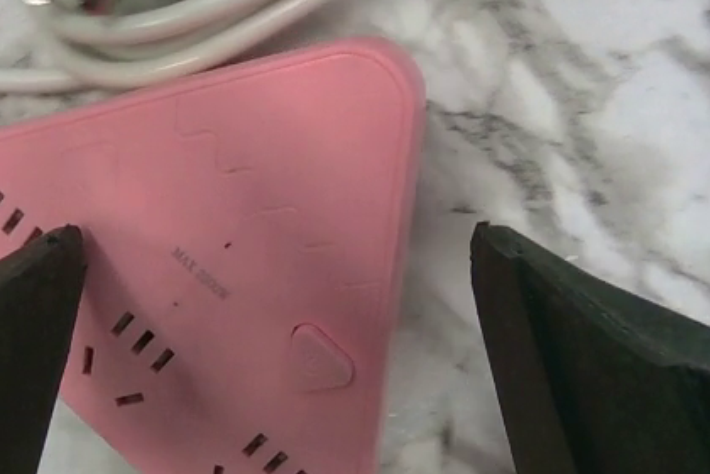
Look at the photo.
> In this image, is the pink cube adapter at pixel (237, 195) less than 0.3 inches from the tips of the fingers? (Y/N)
N
